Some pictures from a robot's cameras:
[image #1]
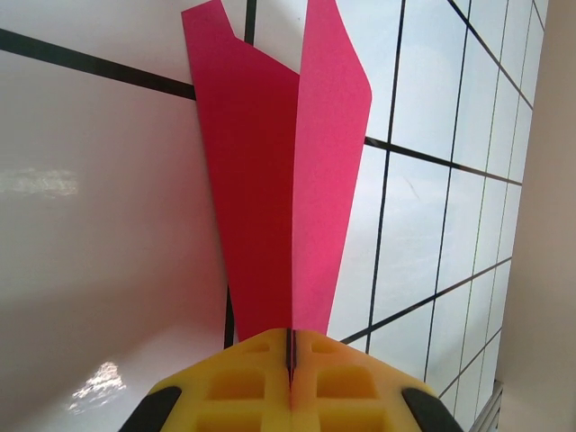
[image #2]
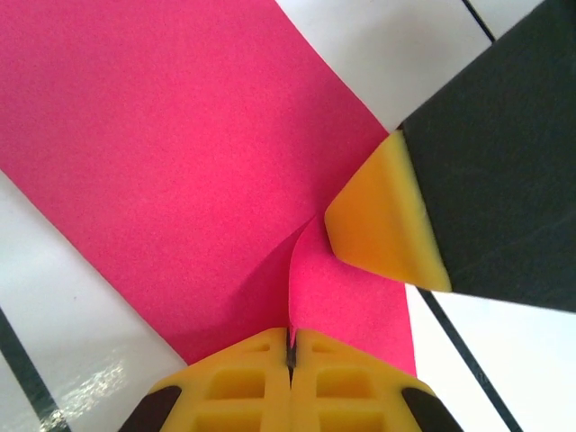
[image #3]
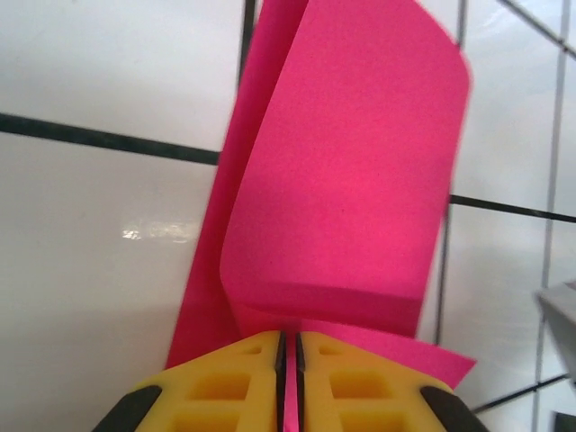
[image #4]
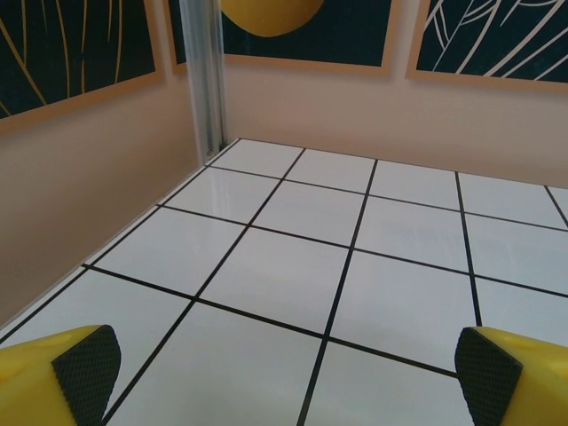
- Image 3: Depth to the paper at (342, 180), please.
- 11.8 centimetres
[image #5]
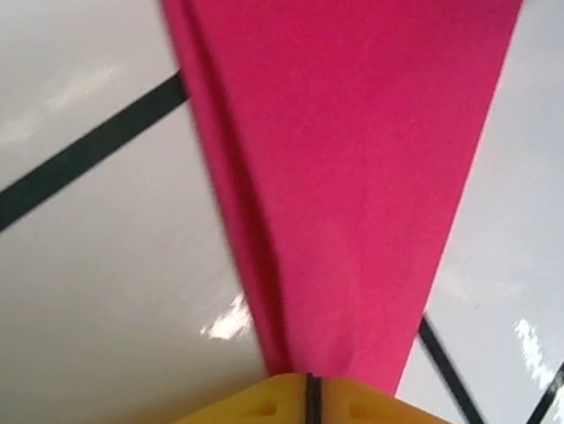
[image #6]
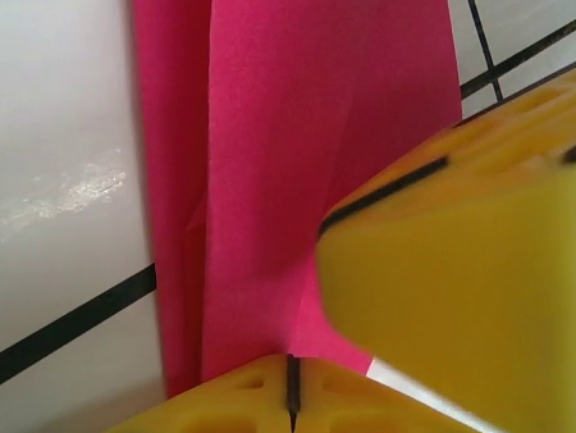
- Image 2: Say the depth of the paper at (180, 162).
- 10.1 centimetres
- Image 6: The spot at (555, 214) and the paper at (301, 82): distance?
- 6.0 centimetres
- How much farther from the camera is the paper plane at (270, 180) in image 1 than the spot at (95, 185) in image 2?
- 2.2 centimetres
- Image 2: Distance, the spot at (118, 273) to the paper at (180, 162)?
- 3.4 centimetres
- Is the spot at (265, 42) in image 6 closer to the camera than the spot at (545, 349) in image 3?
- Yes
